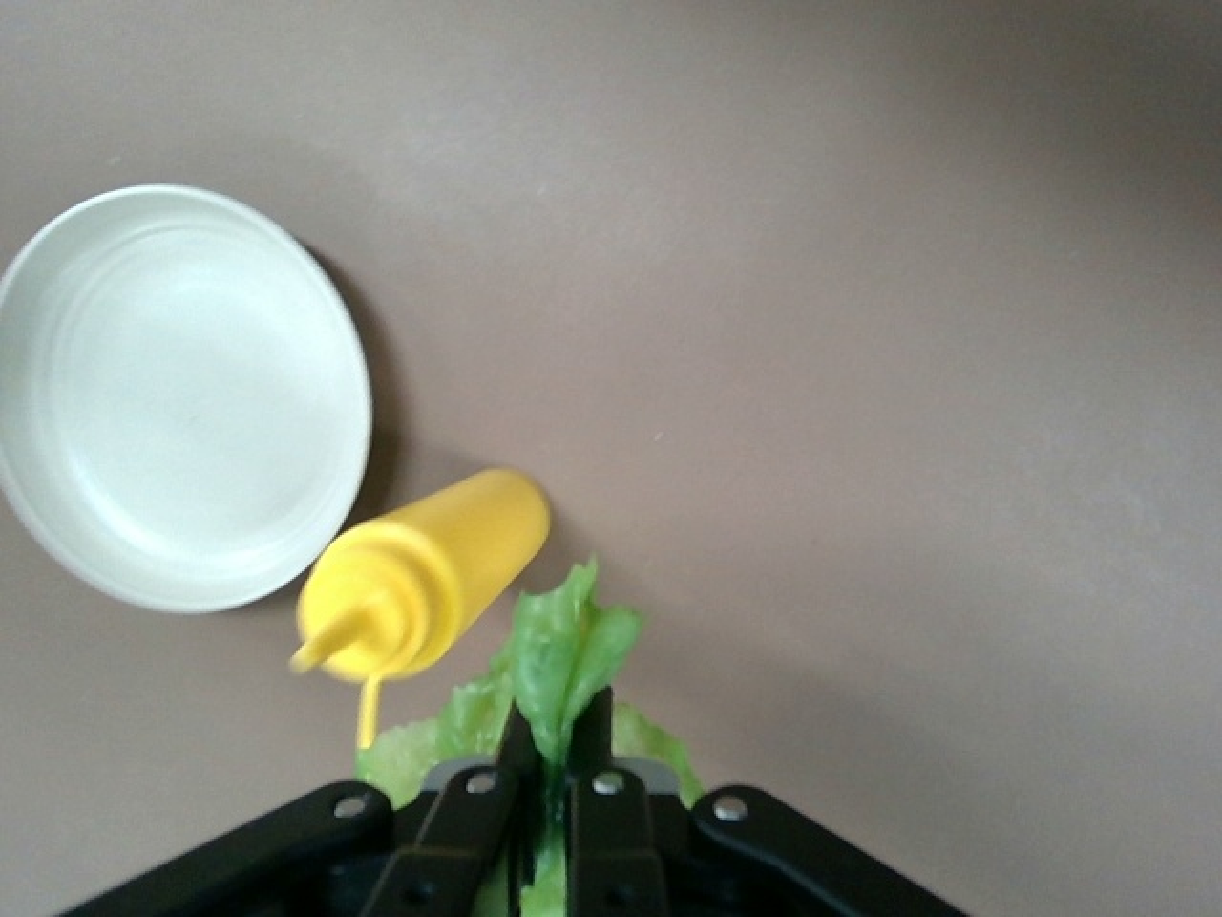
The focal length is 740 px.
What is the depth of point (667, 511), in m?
0.344
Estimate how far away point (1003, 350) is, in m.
0.317
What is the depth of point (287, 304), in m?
0.346
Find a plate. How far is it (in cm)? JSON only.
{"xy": [188, 415], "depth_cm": 36.4}
